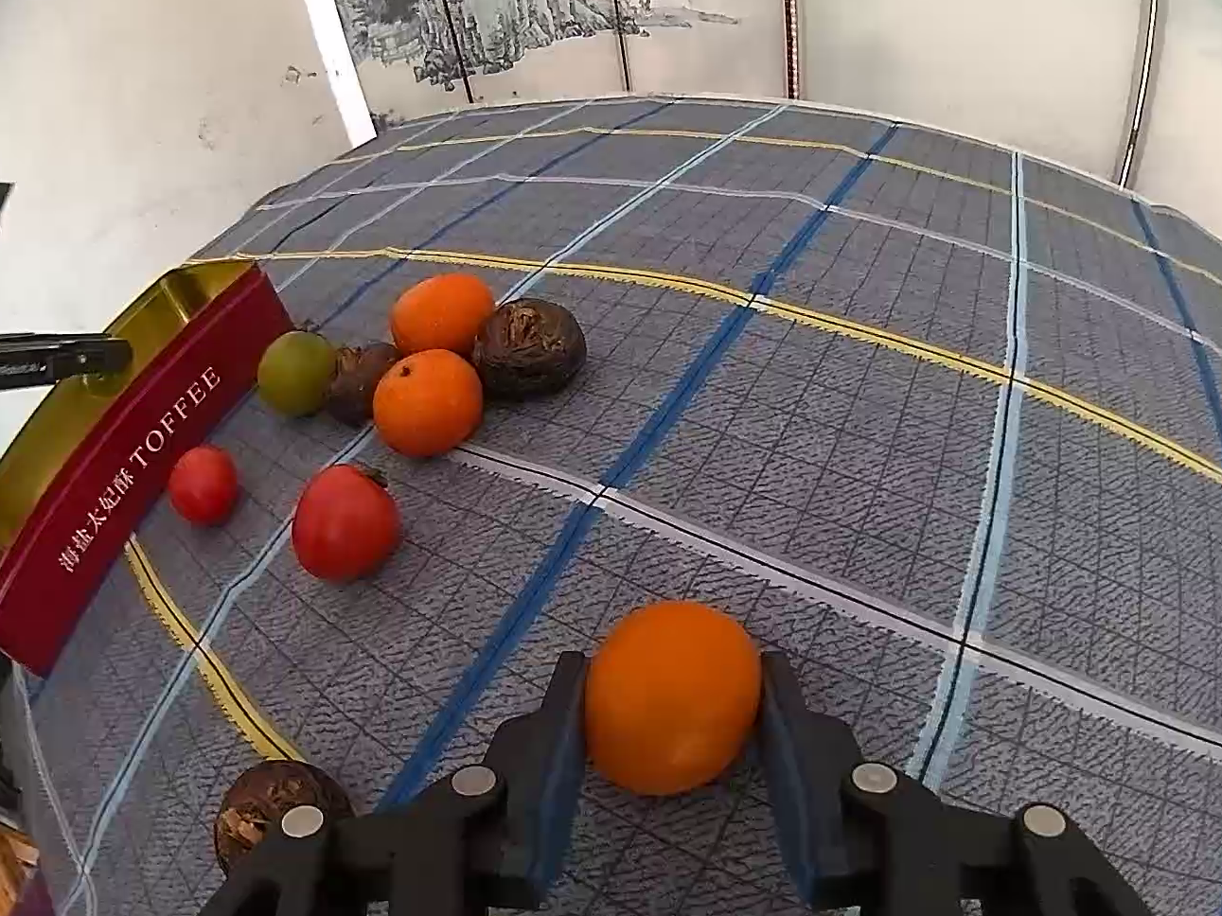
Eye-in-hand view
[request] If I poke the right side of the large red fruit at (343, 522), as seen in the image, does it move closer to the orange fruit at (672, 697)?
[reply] No
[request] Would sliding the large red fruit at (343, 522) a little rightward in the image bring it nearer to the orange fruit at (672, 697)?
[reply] Yes
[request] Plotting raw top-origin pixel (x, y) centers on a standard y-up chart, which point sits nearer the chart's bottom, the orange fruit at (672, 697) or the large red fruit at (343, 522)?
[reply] The large red fruit
